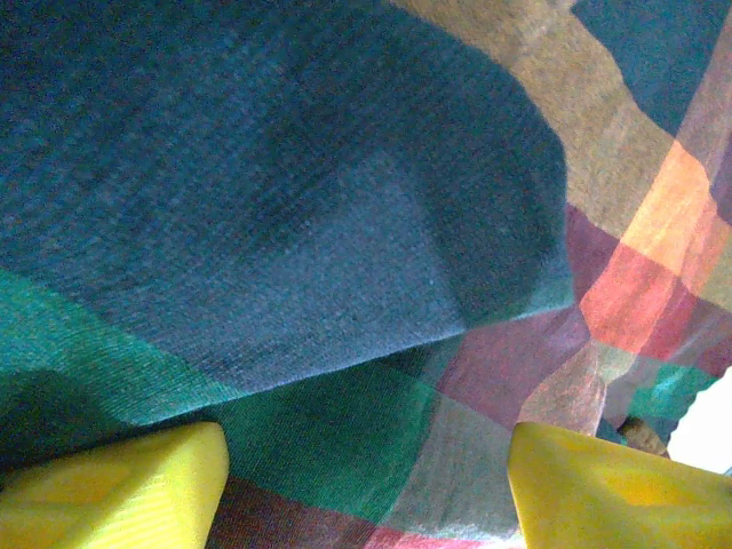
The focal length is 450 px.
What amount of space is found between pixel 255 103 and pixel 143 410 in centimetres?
5.3

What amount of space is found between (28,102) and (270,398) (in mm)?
65

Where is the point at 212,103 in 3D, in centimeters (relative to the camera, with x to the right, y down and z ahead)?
(-2.1, -2.5, 6.4)

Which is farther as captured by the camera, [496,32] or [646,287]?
[646,287]

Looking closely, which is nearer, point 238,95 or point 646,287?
point 238,95

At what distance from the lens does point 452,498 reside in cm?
11.7

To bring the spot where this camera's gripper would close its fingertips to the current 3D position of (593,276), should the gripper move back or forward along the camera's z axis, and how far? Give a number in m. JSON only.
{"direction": "forward", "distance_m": 0.053}

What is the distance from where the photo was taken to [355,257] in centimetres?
7.9

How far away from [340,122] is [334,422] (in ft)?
0.204

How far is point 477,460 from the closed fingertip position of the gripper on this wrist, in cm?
4.5

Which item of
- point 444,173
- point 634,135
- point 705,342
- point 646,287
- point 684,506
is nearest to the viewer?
point 684,506

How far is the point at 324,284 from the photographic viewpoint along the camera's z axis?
0.257ft

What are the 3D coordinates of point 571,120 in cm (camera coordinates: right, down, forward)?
(5.3, -3.9, 11.0)

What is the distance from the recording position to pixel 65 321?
6.5 cm

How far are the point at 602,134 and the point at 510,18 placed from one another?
5.1 centimetres

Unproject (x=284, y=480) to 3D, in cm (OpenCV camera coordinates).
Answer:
(-1.6, 4.3, 9.6)

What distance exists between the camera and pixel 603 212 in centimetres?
13.5

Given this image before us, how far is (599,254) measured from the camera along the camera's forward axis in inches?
5.67

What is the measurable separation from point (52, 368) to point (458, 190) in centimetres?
7.3

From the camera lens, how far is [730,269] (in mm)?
209

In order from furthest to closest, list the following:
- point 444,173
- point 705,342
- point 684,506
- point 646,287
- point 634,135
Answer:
1. point 705,342
2. point 646,287
3. point 634,135
4. point 444,173
5. point 684,506

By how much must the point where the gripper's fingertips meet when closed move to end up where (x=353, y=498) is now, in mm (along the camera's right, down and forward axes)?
(-2, 16, 9)

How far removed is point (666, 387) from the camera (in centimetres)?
23.1

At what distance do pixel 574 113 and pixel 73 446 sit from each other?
0.415 ft

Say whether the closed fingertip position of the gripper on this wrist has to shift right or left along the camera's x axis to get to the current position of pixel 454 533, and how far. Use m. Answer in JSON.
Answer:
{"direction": "right", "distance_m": 0.025}

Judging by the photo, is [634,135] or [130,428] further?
[634,135]

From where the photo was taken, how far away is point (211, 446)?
3.47 inches
